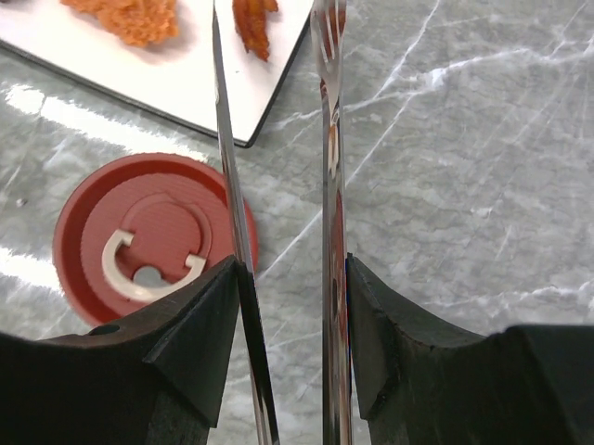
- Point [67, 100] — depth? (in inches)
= 8.6
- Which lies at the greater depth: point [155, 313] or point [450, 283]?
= point [450, 283]
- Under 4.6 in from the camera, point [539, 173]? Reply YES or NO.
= NO.
